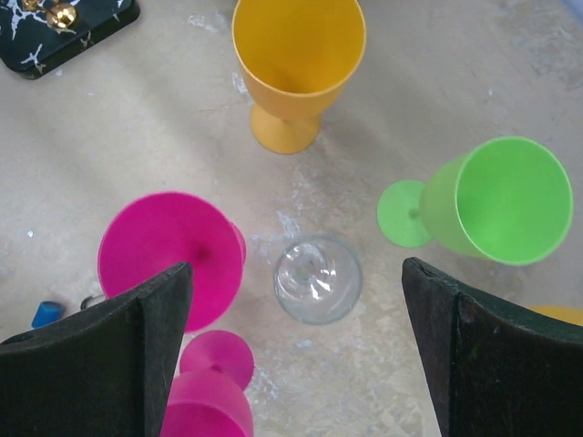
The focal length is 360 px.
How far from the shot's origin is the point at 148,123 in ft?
1.210

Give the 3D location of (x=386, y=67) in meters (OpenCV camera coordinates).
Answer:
(0.100, -0.174, 0.398)

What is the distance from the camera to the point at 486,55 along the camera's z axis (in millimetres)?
411

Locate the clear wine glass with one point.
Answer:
(317, 278)

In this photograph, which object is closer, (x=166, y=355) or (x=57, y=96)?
(x=166, y=355)

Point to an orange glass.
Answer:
(296,55)

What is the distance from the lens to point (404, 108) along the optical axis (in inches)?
15.69

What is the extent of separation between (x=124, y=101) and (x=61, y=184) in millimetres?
106

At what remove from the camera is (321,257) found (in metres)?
0.381

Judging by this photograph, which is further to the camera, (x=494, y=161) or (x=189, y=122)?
(x=189, y=122)

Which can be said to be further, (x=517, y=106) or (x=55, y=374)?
(x=517, y=106)

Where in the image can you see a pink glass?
(171, 254)

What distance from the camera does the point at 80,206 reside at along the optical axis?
1.179 ft

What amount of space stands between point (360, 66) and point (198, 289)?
0.980 ft

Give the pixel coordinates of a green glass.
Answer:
(497,199)

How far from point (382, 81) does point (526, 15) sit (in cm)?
20.0

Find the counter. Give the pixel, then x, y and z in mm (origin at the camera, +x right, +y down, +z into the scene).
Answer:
(511, 83), at (250, -164, 413)

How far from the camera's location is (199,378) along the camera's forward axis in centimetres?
24.0

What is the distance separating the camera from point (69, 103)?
36.1 cm

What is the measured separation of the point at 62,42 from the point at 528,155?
0.421 metres

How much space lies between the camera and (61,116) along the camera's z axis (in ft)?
1.181

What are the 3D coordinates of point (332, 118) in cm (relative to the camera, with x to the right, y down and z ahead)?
(3.8, -11.4, 38.9)
